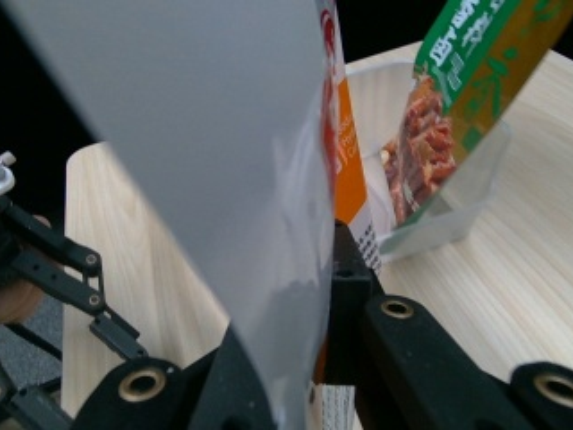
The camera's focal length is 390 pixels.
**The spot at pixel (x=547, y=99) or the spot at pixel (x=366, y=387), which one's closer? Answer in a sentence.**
In this photo, of the spot at pixel (x=366, y=387) and the spot at pixel (x=547, y=99), the one closer to the camera is the spot at pixel (x=366, y=387).

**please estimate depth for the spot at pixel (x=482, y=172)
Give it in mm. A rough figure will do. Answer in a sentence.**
The spot at pixel (x=482, y=172) has a depth from the camera of 301 mm.

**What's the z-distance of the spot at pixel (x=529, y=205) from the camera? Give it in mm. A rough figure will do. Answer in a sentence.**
The spot at pixel (x=529, y=205) is at a depth of 341 mm.

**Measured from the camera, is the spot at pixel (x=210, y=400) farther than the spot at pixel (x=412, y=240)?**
Nope

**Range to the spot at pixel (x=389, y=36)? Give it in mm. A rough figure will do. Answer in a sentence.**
From where the picture was taken, the spot at pixel (x=389, y=36) is about 925 mm away.

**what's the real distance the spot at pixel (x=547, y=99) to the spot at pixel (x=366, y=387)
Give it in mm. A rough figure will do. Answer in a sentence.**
The direct distance between the spot at pixel (x=547, y=99) and the spot at pixel (x=366, y=387) works out to 474 mm.

